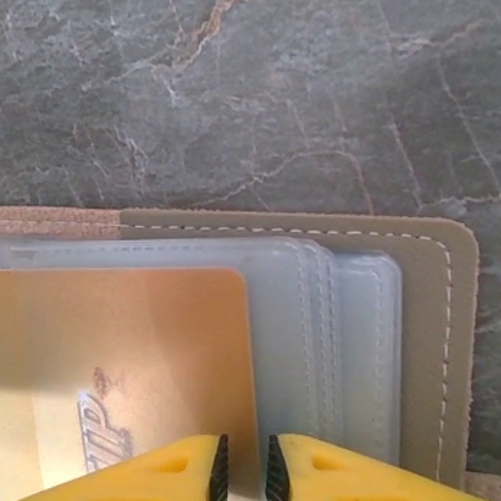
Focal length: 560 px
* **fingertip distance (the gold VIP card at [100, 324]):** 35mm
